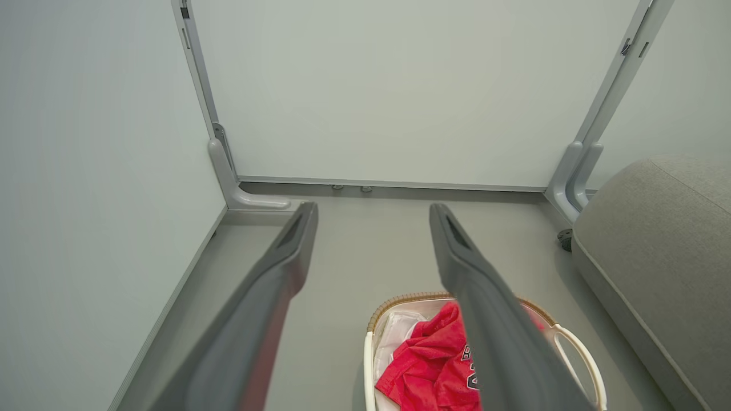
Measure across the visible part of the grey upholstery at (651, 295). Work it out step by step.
True size ≈ 38.9 cm
Edge pixels: (651, 158), (651, 374)
Size in pixels = 374 - 158 = 216 px
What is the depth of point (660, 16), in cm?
57.8
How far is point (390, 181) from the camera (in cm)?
81.6
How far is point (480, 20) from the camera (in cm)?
58.1
